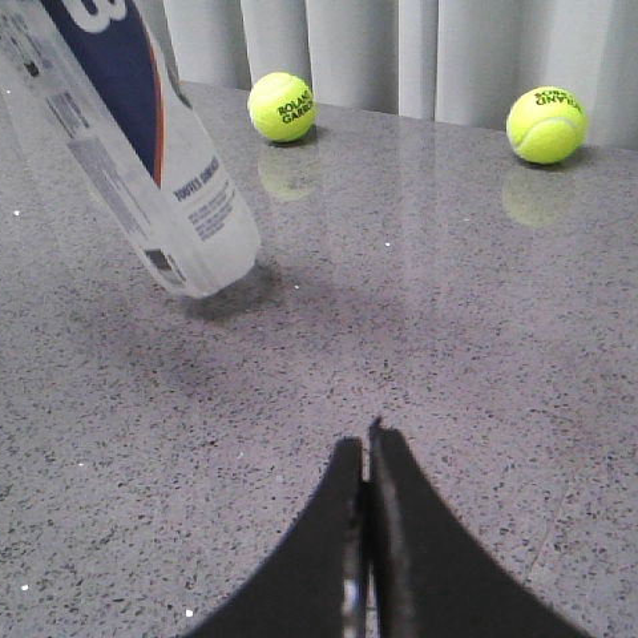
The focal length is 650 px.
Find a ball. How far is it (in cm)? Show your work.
Pixel: (546, 122)
Edges: (525, 95), (566, 155)
Span in the image = sqrt((566 - 525)^2 + (155 - 95)^2) = 73 px
Physical span: about 6.5 cm
Depth = focal length * physical span / span in the image = 650 * 6.5 / 73 = 57.9 cm
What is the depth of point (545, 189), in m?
0.57
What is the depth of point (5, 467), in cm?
33.0
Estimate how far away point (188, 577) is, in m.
0.28
